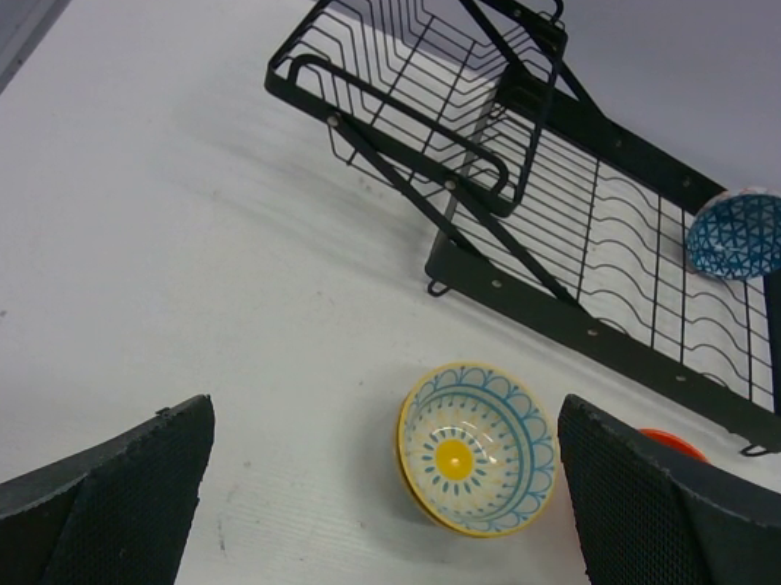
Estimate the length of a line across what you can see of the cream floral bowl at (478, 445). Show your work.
Real size ≈ 12.2 cm
Edges: (477, 363), (477, 536)
Size in pixels = 536 − 363 = 173 px
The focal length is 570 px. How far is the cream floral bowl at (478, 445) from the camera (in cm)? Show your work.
Distance from the camera = focal length × real size ÷ size in pixels = 570 × 12.2 ÷ 173 = 40.2 cm
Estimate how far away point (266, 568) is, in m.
0.370
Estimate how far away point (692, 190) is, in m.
0.661
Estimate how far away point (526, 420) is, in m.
0.426
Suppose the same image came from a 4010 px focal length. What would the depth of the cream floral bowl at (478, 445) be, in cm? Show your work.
Distance from the camera = focal length × real size ÷ size in pixels = 4010 × 12.2 ÷ 173 = 282.8 cm
